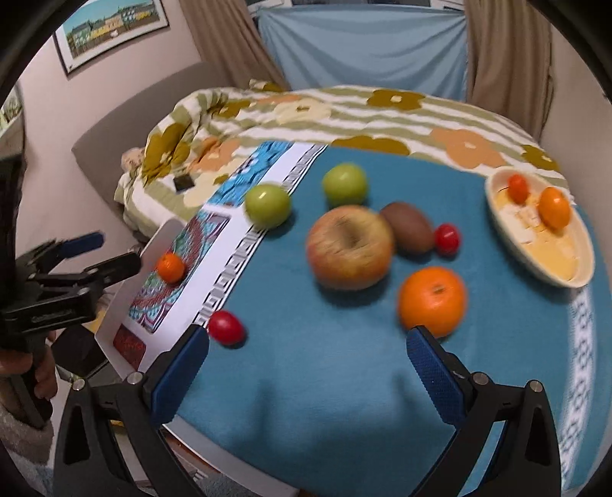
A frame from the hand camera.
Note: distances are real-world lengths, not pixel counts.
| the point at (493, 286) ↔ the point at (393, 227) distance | 124 millimeters. |
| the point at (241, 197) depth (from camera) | 319 millimeters. |
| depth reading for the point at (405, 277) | 207 millimeters. |
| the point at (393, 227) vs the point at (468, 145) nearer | The point at (393, 227). |
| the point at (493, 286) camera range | 178 millimeters. |
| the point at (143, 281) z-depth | 249 millimeters. |
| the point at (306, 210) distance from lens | 279 millimeters. |
